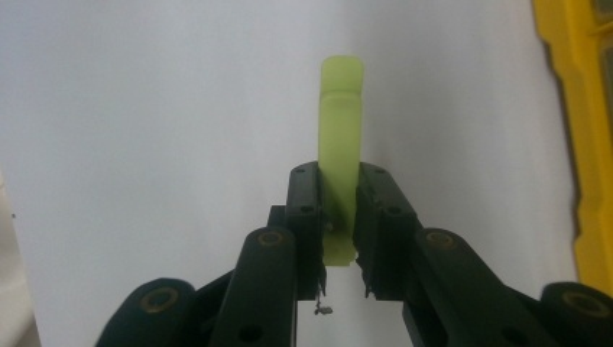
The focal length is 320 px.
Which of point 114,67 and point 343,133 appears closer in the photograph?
point 343,133

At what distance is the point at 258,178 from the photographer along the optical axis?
0.201m

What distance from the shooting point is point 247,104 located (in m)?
0.199

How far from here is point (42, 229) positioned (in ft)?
0.639

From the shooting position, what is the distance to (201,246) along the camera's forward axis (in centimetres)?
20.0

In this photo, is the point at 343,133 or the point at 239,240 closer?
the point at 343,133

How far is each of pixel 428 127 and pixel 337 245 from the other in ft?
0.477

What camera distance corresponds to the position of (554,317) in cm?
5.4

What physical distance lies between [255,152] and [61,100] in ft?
0.405

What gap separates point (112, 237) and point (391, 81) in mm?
204

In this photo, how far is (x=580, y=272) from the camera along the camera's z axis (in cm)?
20.9

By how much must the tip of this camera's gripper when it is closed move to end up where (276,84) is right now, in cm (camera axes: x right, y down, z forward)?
(-2.7, -6.3, 8.7)

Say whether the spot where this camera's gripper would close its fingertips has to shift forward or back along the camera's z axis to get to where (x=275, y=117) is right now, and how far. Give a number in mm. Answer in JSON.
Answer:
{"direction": "forward", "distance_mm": 88}

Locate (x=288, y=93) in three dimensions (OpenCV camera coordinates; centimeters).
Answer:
(-1.1, -5.1, 20.0)

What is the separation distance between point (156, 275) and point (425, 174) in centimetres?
18.6

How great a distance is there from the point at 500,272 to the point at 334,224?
18.3 centimetres

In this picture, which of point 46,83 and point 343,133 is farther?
point 46,83

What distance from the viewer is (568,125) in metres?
0.211

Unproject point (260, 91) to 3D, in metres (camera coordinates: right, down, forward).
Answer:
(-0.029, -0.051, 0.199)

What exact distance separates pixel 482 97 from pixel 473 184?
5.8cm

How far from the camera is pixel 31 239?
0.638 ft

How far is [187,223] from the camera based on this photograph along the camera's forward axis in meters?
0.199

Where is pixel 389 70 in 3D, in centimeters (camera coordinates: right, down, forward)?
(5.4, -6.7, 20.4)

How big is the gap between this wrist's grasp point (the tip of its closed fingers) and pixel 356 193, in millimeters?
28

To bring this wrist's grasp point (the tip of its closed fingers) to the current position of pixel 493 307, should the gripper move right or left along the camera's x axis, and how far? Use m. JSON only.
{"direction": "right", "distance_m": 0.021}
